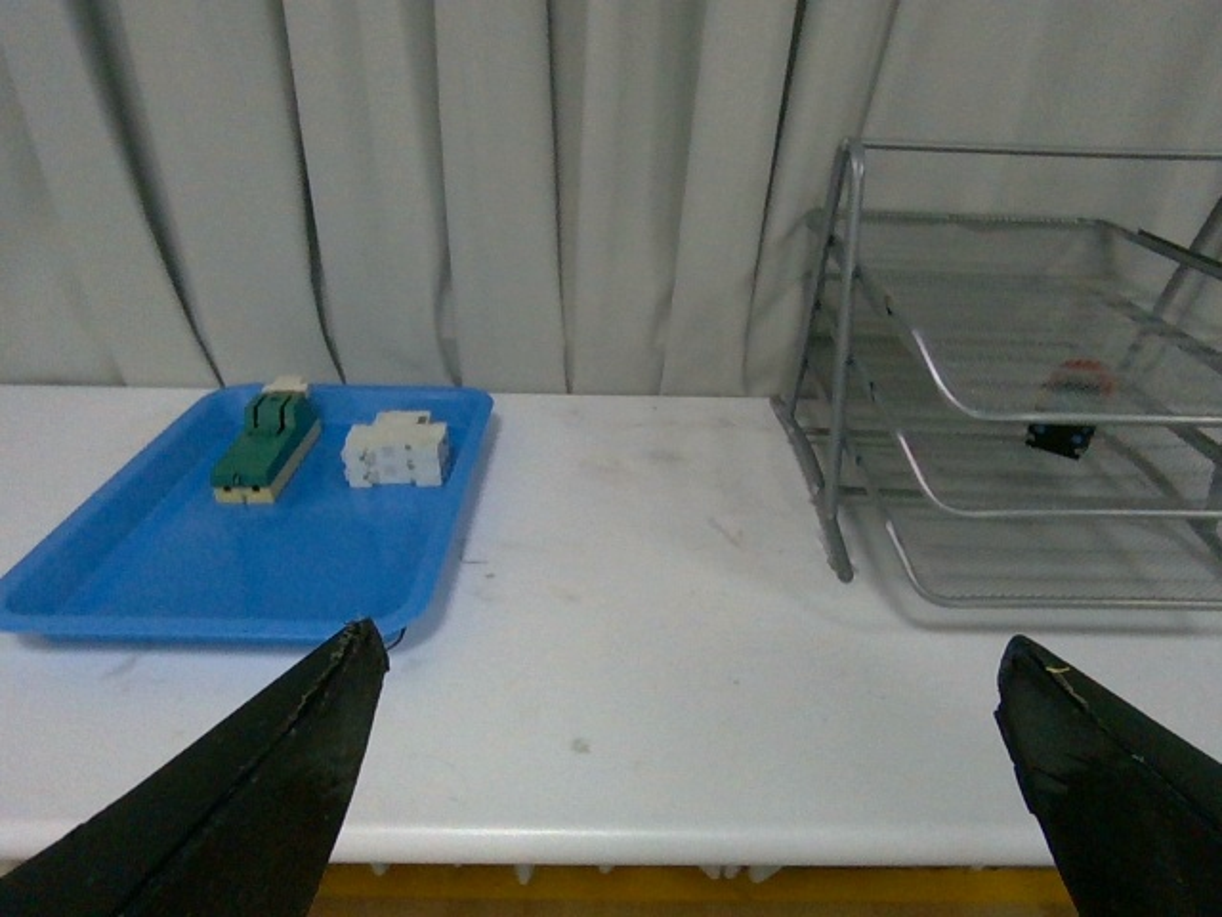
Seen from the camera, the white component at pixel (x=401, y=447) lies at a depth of 24 inches.
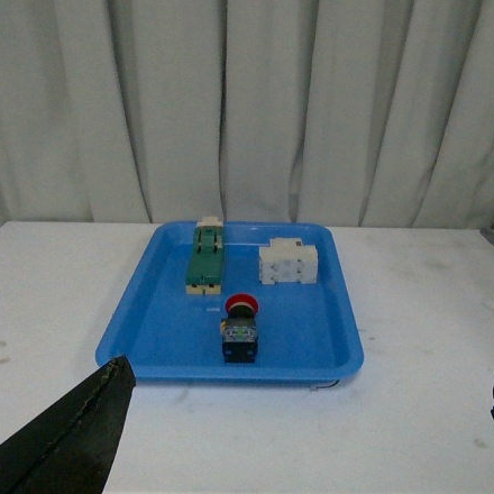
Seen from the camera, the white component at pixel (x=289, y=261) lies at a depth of 23 inches.
